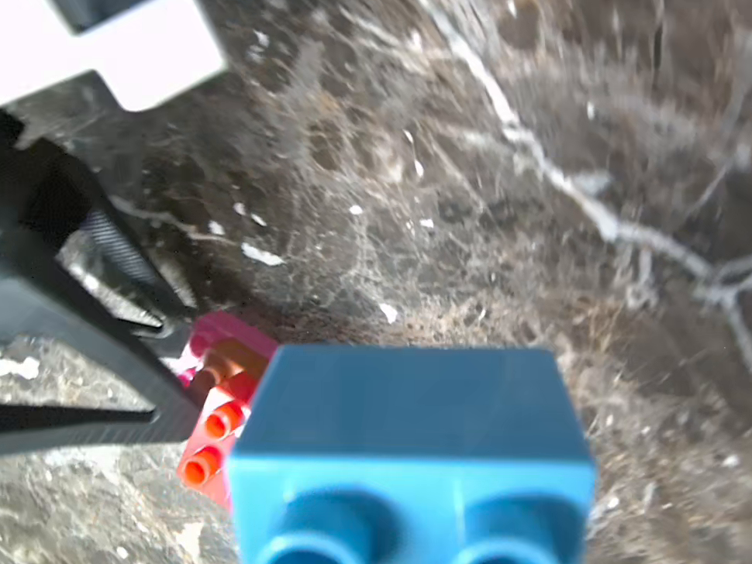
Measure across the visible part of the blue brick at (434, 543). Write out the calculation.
True size ~ 3.2 cm
Edge pixels: (238, 540), (584, 546)
Apparent size = sqrt((584 - 238)**2 + (546 - 540)**2) = 346 px
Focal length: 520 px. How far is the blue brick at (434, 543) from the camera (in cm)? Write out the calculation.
Depth = focal length * true size / apparent size = 520 * 3.2 / 346 = 4.8 cm
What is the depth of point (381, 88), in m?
0.21
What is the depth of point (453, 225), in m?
0.21
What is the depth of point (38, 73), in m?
0.13
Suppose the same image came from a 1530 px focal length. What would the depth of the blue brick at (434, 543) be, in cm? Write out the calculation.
Depth = focal length * true size / apparent size = 1530 * 3.2 / 346 = 14.2 cm
